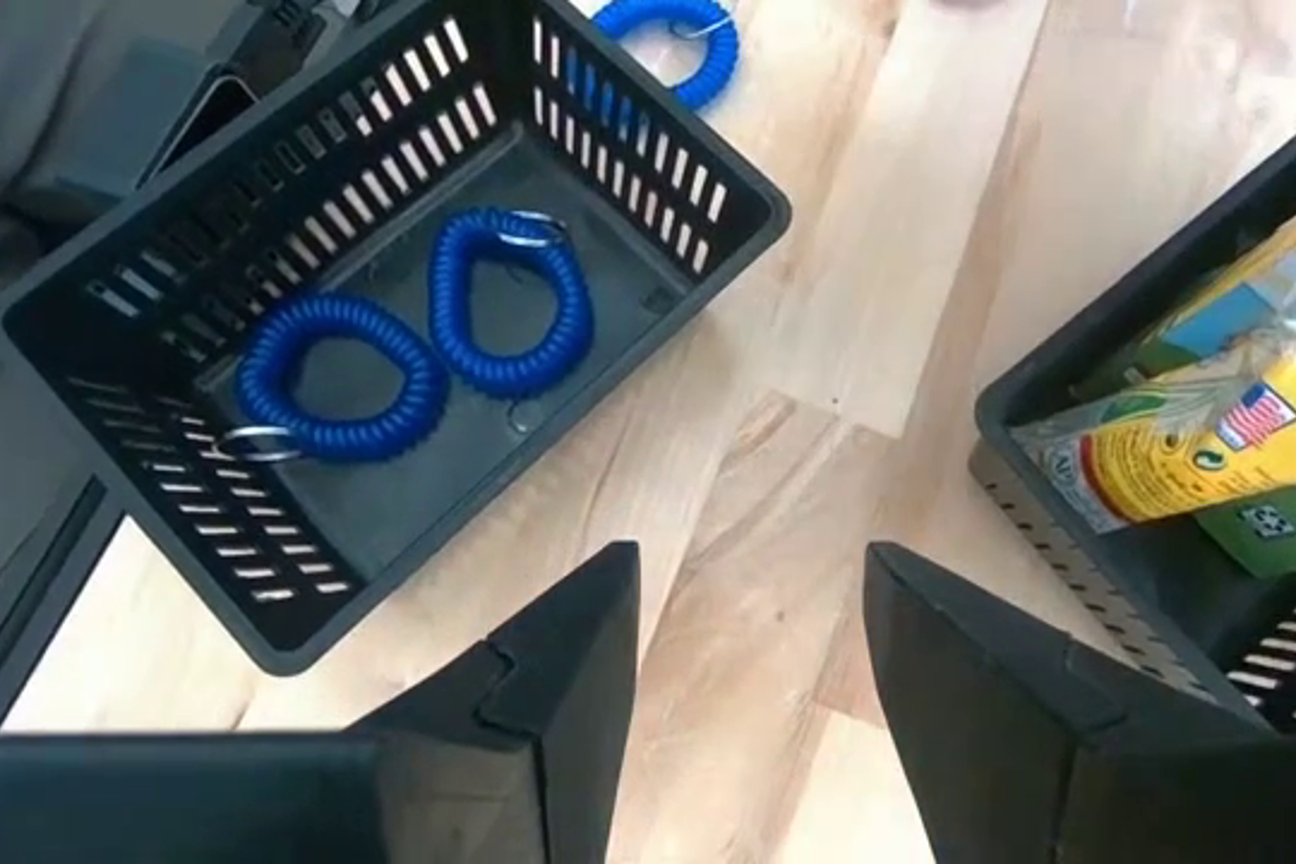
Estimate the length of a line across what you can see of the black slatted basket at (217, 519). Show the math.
Actual span ~ 15.4 cm
Edges: (131, 504), (630, 55)
Span in pixels = sqrt((630 - 131)**2 + (504 - 55)**2) = 671 px
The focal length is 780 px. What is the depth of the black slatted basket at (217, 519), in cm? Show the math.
Depth = focal length * actual span / span in pixels = 780 * 15.4 / 671 = 17.9 cm
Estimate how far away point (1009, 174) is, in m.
0.252
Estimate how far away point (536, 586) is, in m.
0.215
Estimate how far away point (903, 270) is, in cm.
24.3
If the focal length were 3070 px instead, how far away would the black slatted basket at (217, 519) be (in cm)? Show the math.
Depth = focal length * actual span / span in pixels = 3070 * 15.4 / 671 = 70.5 cm
